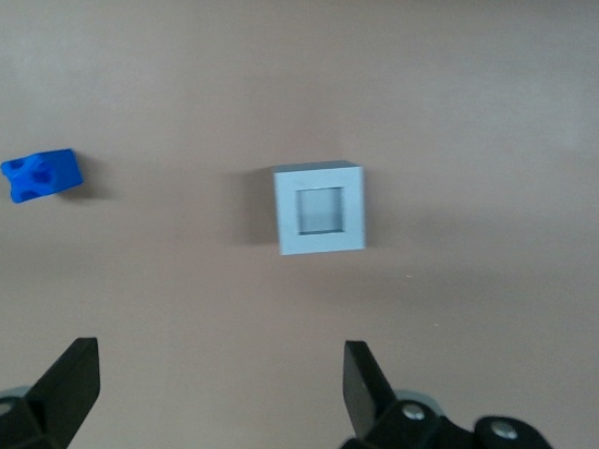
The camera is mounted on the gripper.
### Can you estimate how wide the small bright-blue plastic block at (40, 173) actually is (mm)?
That'd be about 43mm.

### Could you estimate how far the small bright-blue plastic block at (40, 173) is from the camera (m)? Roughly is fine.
The small bright-blue plastic block at (40, 173) sits about 0.44m away.

